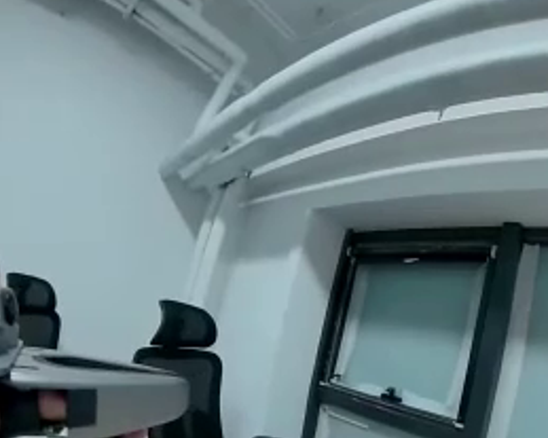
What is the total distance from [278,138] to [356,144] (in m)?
0.365

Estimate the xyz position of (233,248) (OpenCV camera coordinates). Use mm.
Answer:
(-266, 189, 2302)

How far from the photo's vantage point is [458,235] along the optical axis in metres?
1.287

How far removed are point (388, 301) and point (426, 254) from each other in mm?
325

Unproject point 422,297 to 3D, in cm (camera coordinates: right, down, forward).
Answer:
(66.7, 34.1, 136.3)

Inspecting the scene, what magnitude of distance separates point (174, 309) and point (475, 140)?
132.1 cm

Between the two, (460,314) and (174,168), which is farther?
(174,168)

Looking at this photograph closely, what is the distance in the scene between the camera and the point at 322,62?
1.122 metres

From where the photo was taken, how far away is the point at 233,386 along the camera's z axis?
173.7 cm

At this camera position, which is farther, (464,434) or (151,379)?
(464,434)

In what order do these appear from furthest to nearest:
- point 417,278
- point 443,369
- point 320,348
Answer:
point 320,348, point 417,278, point 443,369

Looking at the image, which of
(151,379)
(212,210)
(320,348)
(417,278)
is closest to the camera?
(151,379)

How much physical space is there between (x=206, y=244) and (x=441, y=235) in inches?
56.70

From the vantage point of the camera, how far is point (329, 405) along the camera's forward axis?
1.514 metres

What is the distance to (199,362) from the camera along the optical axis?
4.610 ft

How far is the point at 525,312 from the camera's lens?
0.925m

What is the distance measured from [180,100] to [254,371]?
1975 mm

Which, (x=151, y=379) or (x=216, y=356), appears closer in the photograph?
(x=151, y=379)

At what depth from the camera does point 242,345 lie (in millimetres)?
1801

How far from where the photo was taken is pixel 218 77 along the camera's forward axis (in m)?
2.524

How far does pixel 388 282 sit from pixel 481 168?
77.7cm

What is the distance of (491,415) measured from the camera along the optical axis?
2.732ft

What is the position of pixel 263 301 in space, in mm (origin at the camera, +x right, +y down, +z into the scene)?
(-70, 431, 1781)
